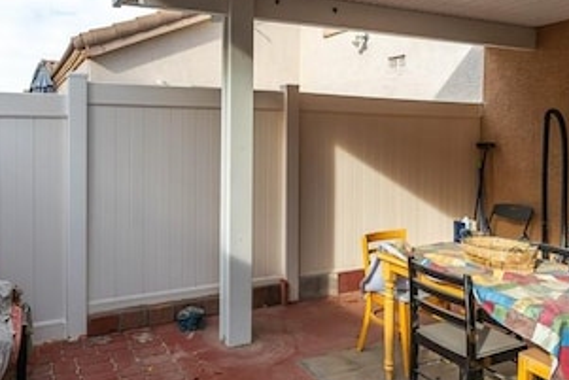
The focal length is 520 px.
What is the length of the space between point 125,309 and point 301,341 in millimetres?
1513

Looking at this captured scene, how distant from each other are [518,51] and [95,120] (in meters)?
4.67

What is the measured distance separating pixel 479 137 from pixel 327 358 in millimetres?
3628

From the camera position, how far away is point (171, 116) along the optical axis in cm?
457

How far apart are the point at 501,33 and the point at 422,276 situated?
135 inches

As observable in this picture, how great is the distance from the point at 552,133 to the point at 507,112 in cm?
62

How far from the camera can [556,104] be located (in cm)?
553

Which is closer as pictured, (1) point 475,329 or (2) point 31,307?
(1) point 475,329

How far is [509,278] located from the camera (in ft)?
10.2

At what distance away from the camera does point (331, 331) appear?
4696 mm

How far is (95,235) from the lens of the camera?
446 centimetres

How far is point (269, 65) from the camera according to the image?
9698mm

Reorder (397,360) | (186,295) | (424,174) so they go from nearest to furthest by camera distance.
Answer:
(397,360), (186,295), (424,174)

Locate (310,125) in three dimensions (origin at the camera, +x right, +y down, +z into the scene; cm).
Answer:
(27, -68, 528)

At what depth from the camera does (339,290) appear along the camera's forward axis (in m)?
5.70

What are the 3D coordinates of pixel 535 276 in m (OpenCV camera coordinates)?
(1.47, 0.49, 3.15)

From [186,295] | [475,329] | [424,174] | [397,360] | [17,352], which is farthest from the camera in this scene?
[424,174]

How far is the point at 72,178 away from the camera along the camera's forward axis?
4.24 metres

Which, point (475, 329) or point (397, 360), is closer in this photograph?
point (475, 329)

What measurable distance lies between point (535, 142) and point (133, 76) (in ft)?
21.5

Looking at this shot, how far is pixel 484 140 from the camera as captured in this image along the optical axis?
21.0ft

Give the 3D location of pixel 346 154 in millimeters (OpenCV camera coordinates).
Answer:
(659, -407, 5546)

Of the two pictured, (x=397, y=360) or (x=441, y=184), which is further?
(x=441, y=184)
